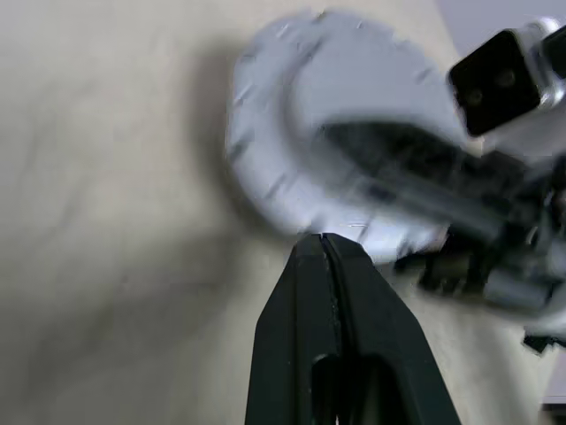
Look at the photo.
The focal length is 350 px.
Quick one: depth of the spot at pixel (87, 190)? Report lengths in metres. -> 0.096 m
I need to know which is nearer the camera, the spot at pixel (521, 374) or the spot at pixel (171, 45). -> the spot at pixel (171, 45)
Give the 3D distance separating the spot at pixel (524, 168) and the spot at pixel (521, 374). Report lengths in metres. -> 0.192 m
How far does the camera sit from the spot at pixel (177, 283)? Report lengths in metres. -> 0.104 m
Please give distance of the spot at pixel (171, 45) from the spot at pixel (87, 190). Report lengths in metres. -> 0.072 m
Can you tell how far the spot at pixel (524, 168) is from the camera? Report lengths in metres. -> 0.128 m
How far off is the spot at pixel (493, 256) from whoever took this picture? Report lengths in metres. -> 0.122 m
